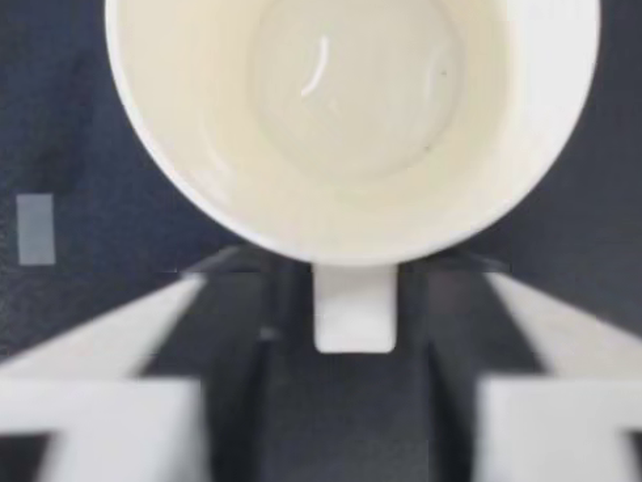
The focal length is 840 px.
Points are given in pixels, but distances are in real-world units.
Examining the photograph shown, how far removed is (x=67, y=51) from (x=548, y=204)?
0.129 meters

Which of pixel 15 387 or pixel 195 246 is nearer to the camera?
pixel 15 387

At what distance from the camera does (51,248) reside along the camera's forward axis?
22.0 cm

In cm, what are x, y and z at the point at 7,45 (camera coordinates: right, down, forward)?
(-8.0, -5.0, 21.5)

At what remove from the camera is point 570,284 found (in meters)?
0.218

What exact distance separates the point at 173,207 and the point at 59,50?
4.9 centimetres

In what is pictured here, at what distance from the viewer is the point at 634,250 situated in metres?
0.217

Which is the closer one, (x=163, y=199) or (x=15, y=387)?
(x=15, y=387)

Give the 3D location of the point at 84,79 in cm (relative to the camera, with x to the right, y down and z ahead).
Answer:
(-6.0, -4.1, 21.4)

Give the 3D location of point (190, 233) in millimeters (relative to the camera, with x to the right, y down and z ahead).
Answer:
(-34, -2, 216)

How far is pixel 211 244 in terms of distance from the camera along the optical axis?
21.5 cm

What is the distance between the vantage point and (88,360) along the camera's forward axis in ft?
0.249

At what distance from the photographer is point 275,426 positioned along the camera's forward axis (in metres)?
0.221

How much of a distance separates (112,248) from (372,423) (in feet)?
0.270

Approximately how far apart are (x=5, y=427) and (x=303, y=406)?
0.523 ft

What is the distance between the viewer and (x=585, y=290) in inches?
8.60

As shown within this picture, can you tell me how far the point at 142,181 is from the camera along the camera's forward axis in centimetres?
21.6

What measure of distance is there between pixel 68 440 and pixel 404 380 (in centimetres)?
16.2

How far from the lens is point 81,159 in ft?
0.711

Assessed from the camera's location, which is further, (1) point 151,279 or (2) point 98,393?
(1) point 151,279
